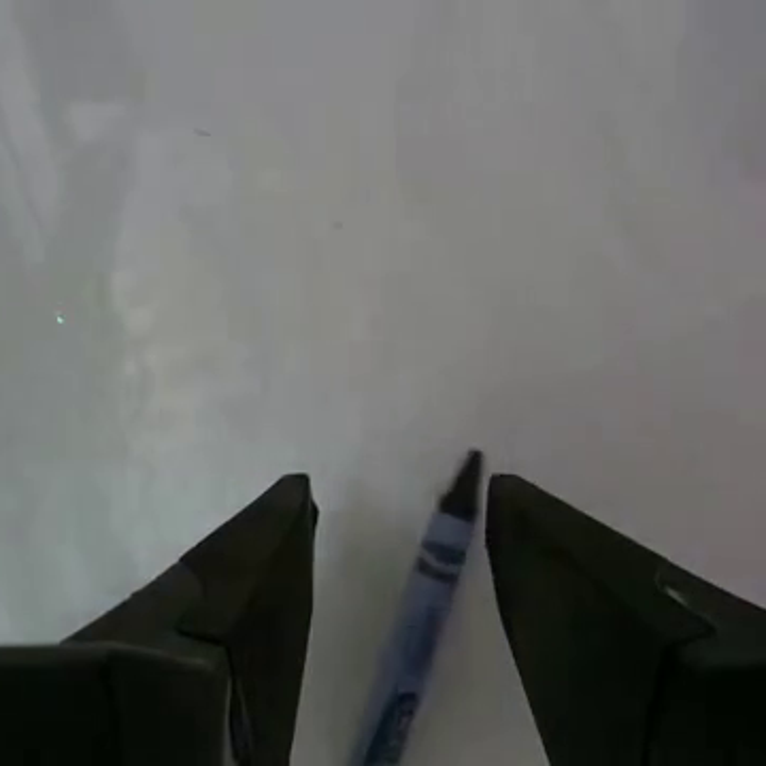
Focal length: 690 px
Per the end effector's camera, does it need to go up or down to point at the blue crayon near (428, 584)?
down
